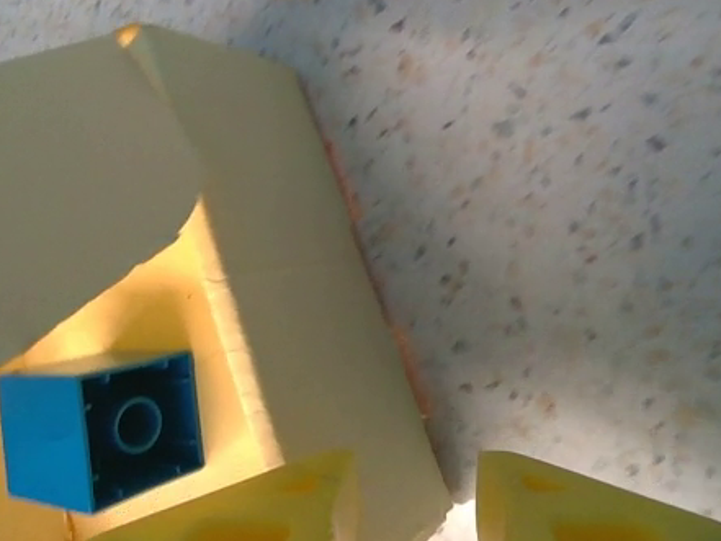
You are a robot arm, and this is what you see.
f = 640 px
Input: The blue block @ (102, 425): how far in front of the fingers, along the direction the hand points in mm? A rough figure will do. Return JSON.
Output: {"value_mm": 46}
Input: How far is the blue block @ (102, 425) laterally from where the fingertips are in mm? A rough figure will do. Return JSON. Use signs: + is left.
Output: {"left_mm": 72}
